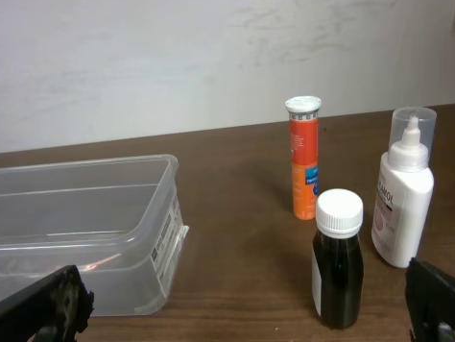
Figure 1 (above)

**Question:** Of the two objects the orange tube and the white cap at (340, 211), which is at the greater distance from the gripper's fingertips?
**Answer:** The orange tube.

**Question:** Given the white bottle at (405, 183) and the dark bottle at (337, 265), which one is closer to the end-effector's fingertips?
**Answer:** The dark bottle.

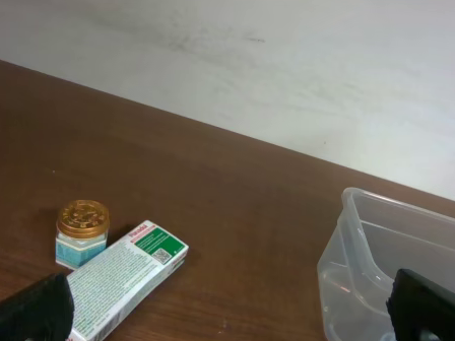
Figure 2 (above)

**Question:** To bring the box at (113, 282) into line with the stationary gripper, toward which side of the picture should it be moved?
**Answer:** Right.

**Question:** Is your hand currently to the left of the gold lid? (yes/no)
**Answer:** No.

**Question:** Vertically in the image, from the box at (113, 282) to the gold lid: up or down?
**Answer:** Up.

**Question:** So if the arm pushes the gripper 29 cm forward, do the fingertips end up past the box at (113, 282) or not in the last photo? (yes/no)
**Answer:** Yes.

